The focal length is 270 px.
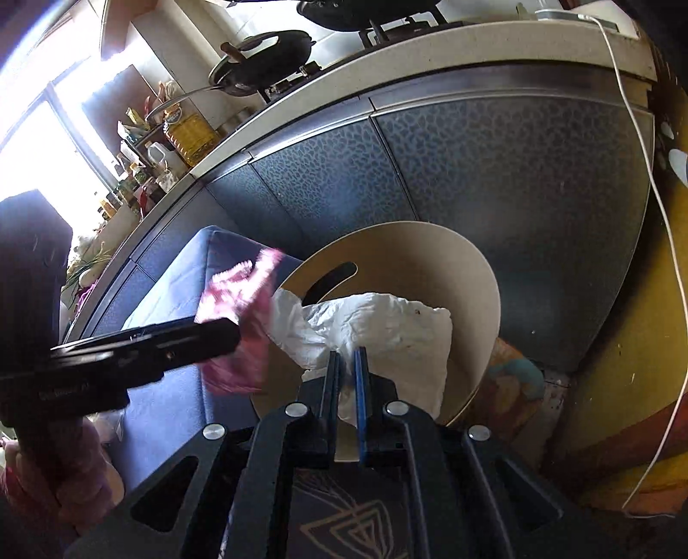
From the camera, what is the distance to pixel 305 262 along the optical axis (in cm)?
27.0

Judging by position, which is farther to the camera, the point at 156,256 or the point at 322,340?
the point at 156,256

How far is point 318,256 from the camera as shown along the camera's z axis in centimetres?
27.1

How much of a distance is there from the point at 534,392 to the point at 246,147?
27.66 inches

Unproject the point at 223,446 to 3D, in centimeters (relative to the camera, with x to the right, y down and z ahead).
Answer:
(-3.5, 4.4, 6.0)

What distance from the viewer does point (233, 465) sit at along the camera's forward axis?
0.061m

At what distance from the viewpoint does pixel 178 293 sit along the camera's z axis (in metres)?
0.280

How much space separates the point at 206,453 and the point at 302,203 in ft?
1.903

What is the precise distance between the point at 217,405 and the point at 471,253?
21.2cm

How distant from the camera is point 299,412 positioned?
0.249ft

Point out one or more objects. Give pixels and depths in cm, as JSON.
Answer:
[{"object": "crumpled white plastic bag", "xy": [387, 327], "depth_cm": 11.9}, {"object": "bin", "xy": [430, 232], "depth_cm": 21.3}]

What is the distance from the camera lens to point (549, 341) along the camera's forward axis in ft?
1.406

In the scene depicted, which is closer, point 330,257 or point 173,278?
point 330,257

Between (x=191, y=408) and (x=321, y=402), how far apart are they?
12.7cm

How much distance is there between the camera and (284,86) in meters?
0.562

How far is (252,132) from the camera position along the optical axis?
42.3cm

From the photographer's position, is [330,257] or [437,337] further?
[330,257]

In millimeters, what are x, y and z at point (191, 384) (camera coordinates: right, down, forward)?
(-117, 69, 167)
